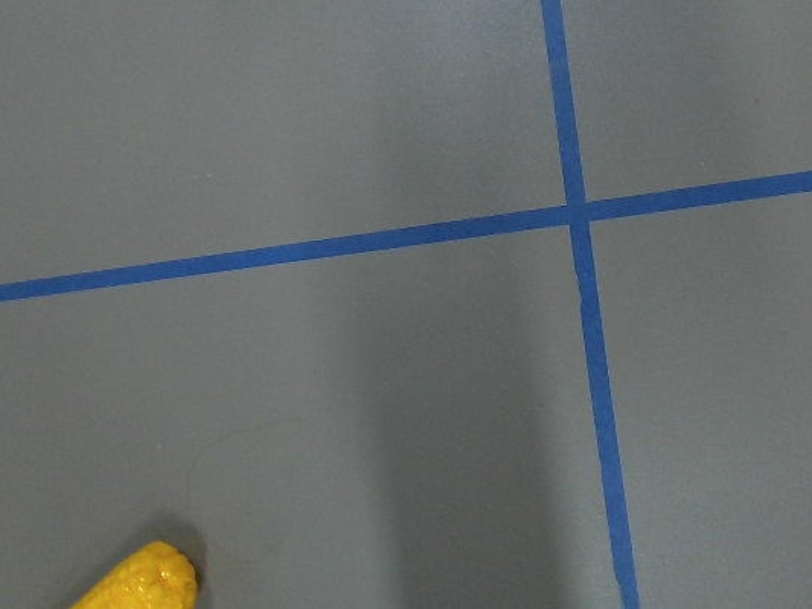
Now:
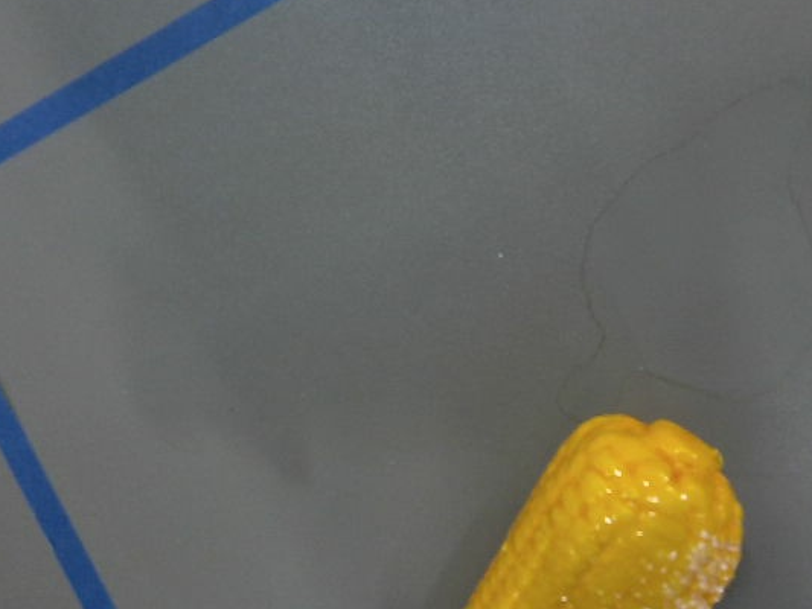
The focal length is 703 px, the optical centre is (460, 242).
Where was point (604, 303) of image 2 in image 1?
[194, 489]
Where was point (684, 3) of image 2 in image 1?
[278, 365]
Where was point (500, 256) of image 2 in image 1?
[159, 446]
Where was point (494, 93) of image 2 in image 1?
[184, 369]
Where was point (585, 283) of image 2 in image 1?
[190, 476]
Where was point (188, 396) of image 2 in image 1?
[1, 450]
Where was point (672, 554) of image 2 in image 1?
out of view
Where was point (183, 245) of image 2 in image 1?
[27, 378]
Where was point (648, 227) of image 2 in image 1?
[226, 462]
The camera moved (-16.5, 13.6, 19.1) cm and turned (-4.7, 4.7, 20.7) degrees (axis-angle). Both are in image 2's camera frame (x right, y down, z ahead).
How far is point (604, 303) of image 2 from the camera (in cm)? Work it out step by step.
Match in image 1: (194, 489)
Lens distortion: small
Corrected for the turn = (194, 489) rotated by (4.7, -4.7, -20.7) degrees = (232, 520)
Disparity in x = 232 - 604 = -372 px
Pixels from centre = 232 - 460 = -228 px
Depth = (focal length × move right - pixels from centre × move ahead) / disparity = (703 × (-16.5) - (-228) × 19.1) / (-372) = (-11599.5 - (-4354.8)) / (-372) = -7244.7 / (-372) = 19.5 cm
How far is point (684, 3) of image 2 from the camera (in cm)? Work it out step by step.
Match in image 1: (278, 365)
Lens distortion: small
Corrected for the turn = (278, 365) rotated by (4.7, -4.7, -20.7) degrees = (265, 376)
Disparity in x = 265 - 684 = -419 px
Pixels from centre = 265 - 460 = -195 px
Depth = (focal length × move right - pixels from centre × move ahead) / disparity = (703 × (-16.5) - (-195) × 19.1) / (-419) = (-11599.5 - (-3724.5)) / (-419) = -7875 / (-419) = 18.8 cm
